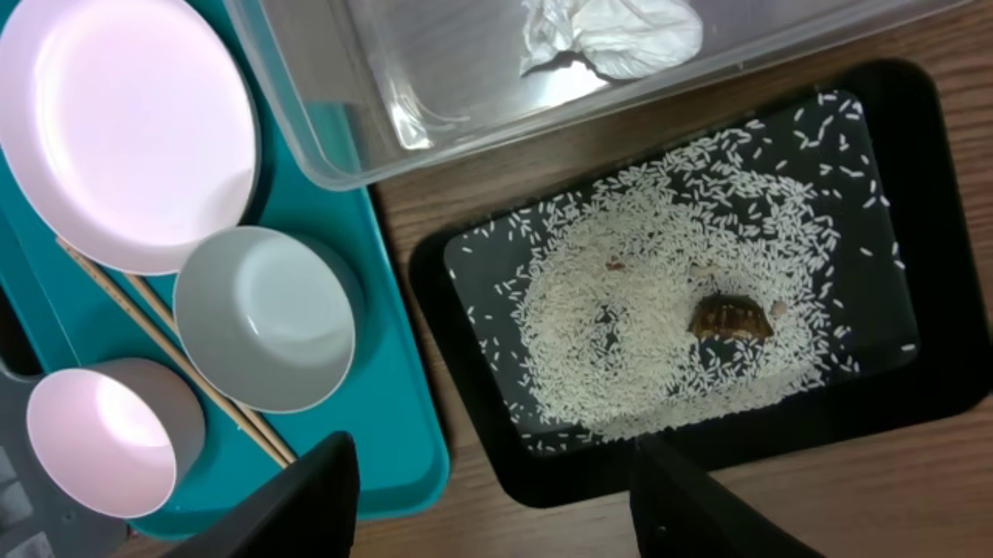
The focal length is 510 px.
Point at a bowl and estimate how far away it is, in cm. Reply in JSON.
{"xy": [267, 304], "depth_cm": 34.9}
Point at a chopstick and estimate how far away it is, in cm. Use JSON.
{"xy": [87, 265], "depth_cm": 36.4}
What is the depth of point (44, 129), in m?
0.336
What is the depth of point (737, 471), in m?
0.328
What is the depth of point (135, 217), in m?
0.346
